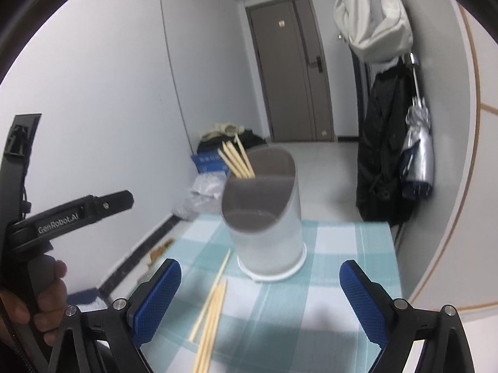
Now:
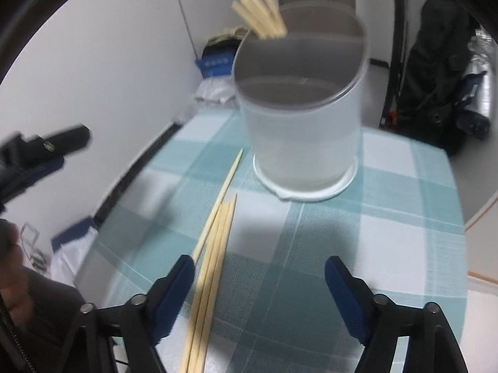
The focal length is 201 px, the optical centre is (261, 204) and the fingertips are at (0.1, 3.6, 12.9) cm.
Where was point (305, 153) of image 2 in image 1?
[264, 254]
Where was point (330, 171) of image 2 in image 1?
[284, 261]
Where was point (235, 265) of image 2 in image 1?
[227, 321]
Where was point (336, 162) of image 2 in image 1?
[287, 255]
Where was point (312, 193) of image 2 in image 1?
[276, 276]
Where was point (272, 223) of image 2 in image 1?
[250, 297]
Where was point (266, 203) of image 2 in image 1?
[246, 284]
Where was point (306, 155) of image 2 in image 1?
[265, 255]
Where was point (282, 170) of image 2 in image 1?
[254, 264]
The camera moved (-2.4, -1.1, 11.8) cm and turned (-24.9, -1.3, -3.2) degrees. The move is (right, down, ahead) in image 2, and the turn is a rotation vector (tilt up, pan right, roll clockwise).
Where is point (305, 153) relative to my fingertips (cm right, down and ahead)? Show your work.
Match in image 1: (264, 254)
Lens distortion: small
Corrected for the turn = (264, 254) rotated by (24.9, 1.3, 3.2) degrees = (268, 165)
Parallax in x = 268 - 305 = -37 px
Pixels from centre = 268 - 261 = 7 px
Depth = (focal length * move right - pixels from centre * move ahead) / parallax = (201 * (-2.4) - 7 * 11.8) / (-37) = (-482.4 - 82.6) / (-37) = -565 / (-37) = 15.3 cm
Right of the camera = (x - centre x) * depth / focal length = (305 - 261) * 15.3 / 201 = 3.3 cm
Down from the camera = (y - centre y) * depth / focal length = (153 - 204) * 15.3 / 201 = -3.9 cm
Offset = (right, down, depth) - fingertips = (3.3, -3.9, 15.3) - (0.1, 3.6, 12.9) = (3.2, -7.5, 2.4) cm
If I closed now, would that point be between the fingertips? no
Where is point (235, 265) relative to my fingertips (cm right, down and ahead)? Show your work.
Match in image 1: (227, 321)
Lens distortion: too large to triangulate
Depth by eye ≈ 16.9 cm
Right of the camera ≈ -2.3 cm
Down from the camera ≈ 5.4 cm
Offset = (right, down, depth) - fingertips = (-2.3, 5.4, 16.9) - (0.1, 3.6, 12.9) = (-2.4, 1.8, 4.0) cm
If I closed now, would that point be between the fingertips? no
